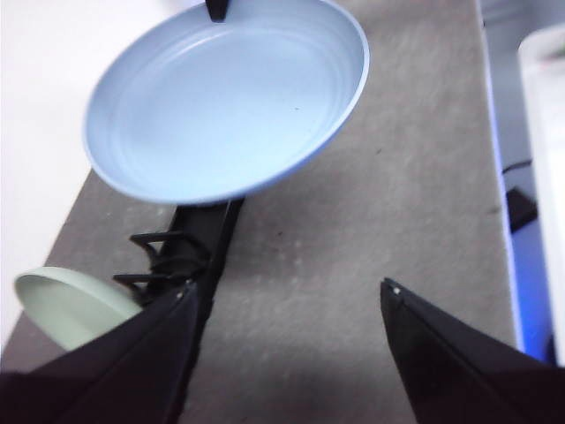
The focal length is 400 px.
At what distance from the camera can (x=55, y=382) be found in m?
0.066

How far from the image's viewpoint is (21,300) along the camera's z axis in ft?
1.459

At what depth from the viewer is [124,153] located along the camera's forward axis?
1.036ft

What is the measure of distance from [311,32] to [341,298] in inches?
10.14

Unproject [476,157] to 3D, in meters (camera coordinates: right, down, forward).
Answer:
(0.200, -0.059, 0.432)

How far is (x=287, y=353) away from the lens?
419mm

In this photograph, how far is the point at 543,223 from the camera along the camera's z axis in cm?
36.8

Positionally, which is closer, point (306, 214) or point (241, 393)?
point (241, 393)

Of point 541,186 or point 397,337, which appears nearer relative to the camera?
point 397,337

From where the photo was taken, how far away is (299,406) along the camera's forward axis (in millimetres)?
386

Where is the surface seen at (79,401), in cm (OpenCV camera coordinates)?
(-3.6, 3.3, 6.9)

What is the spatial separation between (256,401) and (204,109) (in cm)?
29.1

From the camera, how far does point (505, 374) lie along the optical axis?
0.073 meters

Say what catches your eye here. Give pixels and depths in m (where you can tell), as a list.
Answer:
- dark cable (517, 165)
- plate rack (190, 248): 0.545 m

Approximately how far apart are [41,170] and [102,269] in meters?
0.272

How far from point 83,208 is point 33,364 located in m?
0.290

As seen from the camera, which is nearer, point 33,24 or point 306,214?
point 306,214

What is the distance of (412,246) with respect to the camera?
41.5cm
